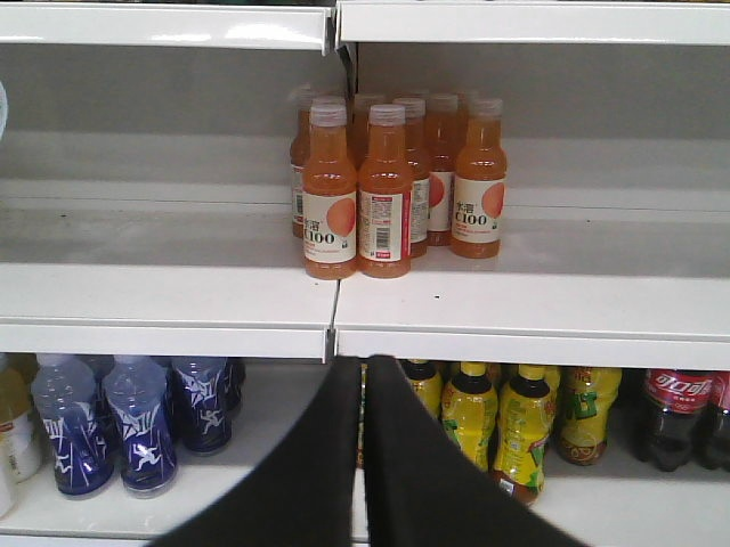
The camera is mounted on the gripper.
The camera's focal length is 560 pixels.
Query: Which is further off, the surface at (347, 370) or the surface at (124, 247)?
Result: surface at (124, 247)
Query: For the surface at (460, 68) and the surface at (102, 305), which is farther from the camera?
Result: surface at (460, 68)
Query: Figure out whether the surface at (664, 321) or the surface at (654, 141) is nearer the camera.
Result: surface at (664, 321)
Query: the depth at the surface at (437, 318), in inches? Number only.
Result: 22.9
